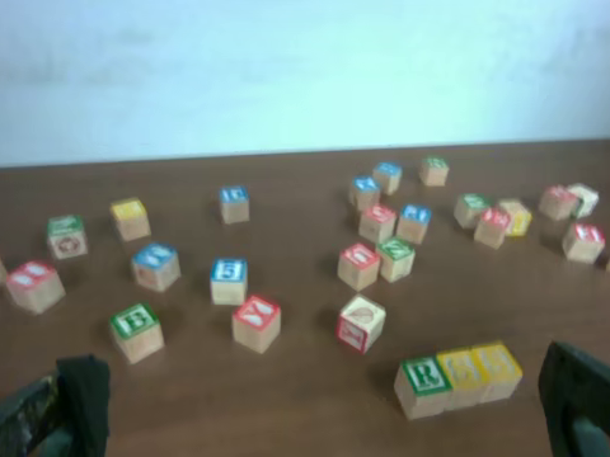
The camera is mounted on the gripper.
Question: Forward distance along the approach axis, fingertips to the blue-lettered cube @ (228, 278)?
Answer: 25.1 centimeters

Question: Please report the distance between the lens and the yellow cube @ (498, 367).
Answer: 32.1 centimeters

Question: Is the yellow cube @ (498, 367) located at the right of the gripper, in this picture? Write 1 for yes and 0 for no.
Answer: 1

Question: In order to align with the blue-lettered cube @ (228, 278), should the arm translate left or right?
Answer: Left

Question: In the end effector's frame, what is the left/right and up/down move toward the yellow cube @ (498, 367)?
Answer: Right by 14.7 centimeters, down by 16.6 centimeters

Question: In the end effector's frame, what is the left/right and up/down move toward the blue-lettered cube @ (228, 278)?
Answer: Left by 7.7 centimeters, down by 13.6 centimeters

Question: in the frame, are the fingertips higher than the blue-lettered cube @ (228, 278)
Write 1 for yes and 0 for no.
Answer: 0

